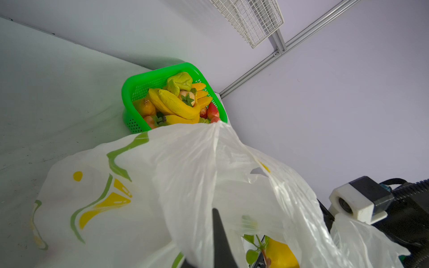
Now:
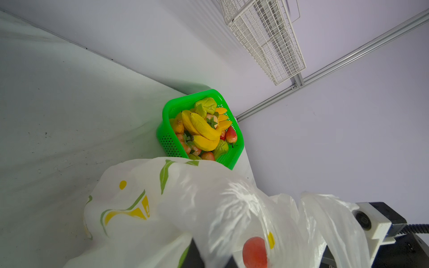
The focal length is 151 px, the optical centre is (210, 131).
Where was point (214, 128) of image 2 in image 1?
[191, 105]
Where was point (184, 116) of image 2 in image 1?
[152, 94]
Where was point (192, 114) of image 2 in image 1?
[161, 92]
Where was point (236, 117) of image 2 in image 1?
[220, 93]
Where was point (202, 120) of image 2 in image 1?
[175, 98]
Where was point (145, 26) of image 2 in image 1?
out of view
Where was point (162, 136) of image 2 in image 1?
[129, 121]
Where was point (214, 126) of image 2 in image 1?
[191, 104]
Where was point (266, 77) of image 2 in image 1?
[245, 44]
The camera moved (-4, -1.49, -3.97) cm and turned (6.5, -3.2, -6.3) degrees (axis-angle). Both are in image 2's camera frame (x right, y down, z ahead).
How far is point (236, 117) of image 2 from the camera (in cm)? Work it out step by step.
Same point in image 1: (220, 93)
Lens distortion: small
With the camera's turn undone = (220, 93) rotated by (-6.5, 3.2, 6.3) degrees = (231, 112)
Disparity in x = 231 − 236 = -5 px, too small to triangulate
Depth by eye ≈ 101.1 cm
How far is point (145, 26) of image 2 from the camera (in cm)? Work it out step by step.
Same point in image 1: out of view, so can't triangulate
Depth by eye ≈ 38.4 cm
